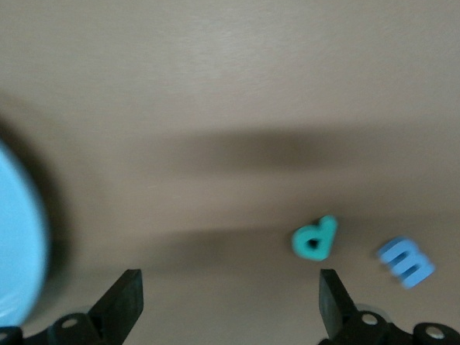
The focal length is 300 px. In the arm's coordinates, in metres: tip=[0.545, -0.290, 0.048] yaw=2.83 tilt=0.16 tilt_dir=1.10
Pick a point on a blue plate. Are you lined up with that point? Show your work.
Blue plate: at (23, 220)
Where the gripper would land: (238, 229)
Error right in the picture: about -0.147 m
Error up in the picture: about 0.015 m
Picture right, in the arm's axes = (cos(yaw), sin(yaw)) = (cos(2.83), sin(2.83)) = (-0.952, 0.307)
Picture up, in the arm's axes = (-sin(yaw), cos(yaw)) = (-0.307, -0.952)
Move = error right * picture right + error up * picture up = -0.147 * (-0.952, 0.307) + 0.015 * (-0.307, -0.952) = (0.135, -0.059) m
Goal = tip + move = (0.545, -0.290) + (0.135, -0.059) = (0.680, -0.349) m
Length of the move = sqrt(0.135^2 + (-0.059)^2) = 0.147 m
Lined up (within 0.02 m)? 0.147 >= 0.02, so no
